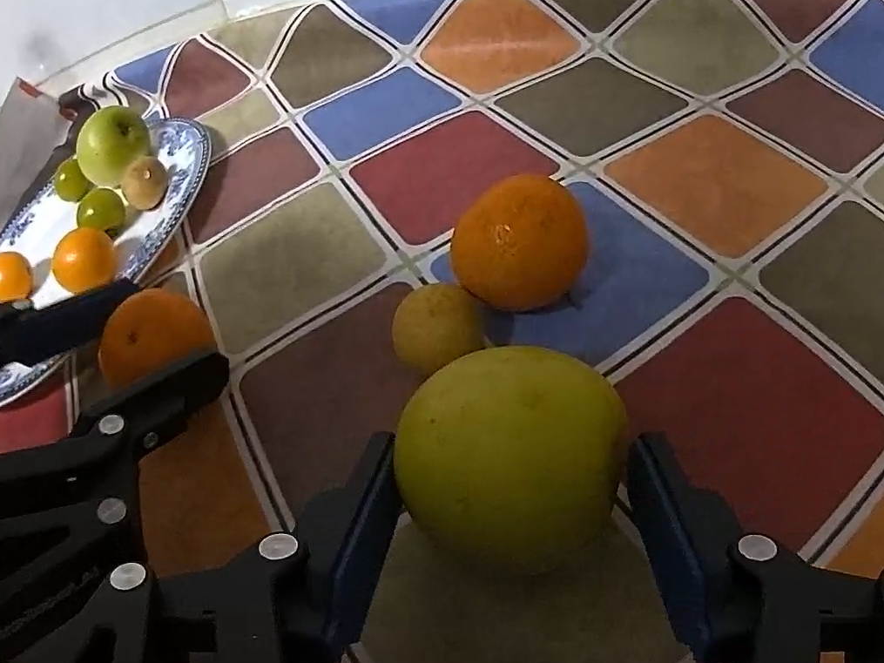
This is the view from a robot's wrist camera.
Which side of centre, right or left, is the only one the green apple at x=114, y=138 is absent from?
right
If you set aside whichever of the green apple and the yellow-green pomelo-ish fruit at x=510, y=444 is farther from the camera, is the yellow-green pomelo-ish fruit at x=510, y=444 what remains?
yes
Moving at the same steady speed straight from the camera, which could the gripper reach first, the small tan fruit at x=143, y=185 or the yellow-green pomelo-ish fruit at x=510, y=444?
the yellow-green pomelo-ish fruit
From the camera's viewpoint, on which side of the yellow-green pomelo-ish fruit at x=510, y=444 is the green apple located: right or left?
left
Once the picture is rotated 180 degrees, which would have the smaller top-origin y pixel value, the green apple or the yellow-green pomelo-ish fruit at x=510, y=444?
the yellow-green pomelo-ish fruit
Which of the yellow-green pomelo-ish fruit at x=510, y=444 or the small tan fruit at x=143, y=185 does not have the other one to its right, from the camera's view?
the yellow-green pomelo-ish fruit
